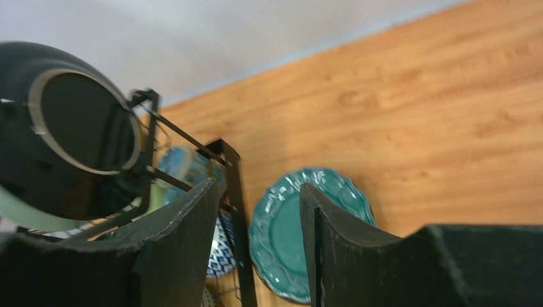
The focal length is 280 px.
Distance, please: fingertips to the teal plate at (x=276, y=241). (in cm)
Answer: 33.7 cm
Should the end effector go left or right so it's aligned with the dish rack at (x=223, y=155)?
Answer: left
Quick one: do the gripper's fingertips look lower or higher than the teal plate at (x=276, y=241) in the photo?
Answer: higher
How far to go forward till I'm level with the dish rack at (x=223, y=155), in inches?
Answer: 10.7 in
